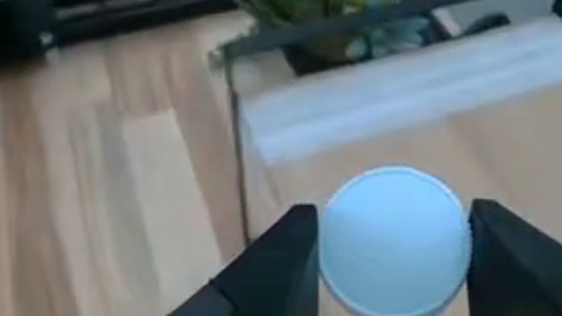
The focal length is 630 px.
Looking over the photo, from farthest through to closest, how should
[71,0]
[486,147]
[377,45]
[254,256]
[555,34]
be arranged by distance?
1. [71,0]
2. [377,45]
3. [555,34]
4. [486,147]
5. [254,256]

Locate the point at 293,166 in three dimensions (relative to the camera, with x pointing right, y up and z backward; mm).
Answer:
(6, -4, -291)

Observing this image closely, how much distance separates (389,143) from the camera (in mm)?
297

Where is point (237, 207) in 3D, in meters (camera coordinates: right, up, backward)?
(-0.030, -0.035, -0.457)

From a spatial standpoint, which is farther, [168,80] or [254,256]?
[168,80]

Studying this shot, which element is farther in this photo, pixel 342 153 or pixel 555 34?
pixel 555 34

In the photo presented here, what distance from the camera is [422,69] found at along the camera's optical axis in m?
0.327

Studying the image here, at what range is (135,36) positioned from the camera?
57.7 cm

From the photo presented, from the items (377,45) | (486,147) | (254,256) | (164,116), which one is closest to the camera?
(254,256)

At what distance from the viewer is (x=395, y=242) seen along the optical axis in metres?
0.105

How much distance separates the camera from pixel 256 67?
547 mm

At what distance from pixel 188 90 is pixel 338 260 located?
0.439m

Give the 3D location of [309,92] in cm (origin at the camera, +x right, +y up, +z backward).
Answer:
(1.5, 3.3, -31.9)

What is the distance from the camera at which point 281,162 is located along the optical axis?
292mm

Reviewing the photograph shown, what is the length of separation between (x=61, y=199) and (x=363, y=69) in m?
0.255

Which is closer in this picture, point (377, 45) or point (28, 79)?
point (377, 45)

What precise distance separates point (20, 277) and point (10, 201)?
0.065m

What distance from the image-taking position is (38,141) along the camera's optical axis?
0.501 m

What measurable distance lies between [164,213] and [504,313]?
15.31 inches

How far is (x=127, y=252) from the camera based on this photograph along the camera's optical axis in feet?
1.431

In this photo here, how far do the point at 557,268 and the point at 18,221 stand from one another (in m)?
0.436

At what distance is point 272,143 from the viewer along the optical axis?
0.299 meters

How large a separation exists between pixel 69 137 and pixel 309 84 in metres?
0.255
